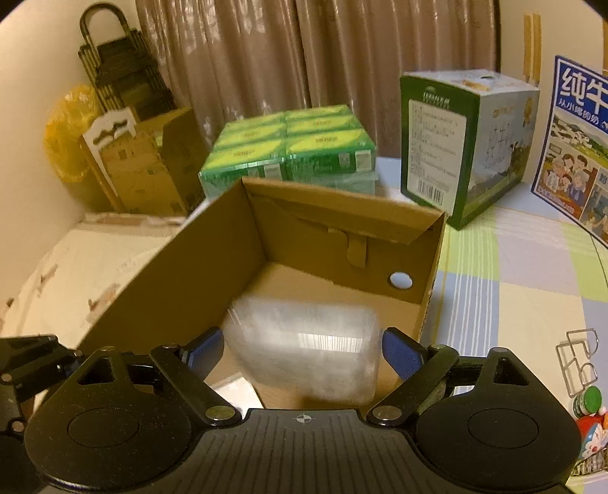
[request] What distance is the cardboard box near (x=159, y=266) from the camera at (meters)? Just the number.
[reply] 0.227
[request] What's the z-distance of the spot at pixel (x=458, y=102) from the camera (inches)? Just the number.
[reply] 10.1
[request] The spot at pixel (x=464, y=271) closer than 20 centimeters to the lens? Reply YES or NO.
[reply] NO
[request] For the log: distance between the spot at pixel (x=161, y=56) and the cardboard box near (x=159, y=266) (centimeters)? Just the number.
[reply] 180.9
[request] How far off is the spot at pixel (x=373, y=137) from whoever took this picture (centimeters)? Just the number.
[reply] 131.1
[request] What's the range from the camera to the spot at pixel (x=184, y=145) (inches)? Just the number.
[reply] 38.5
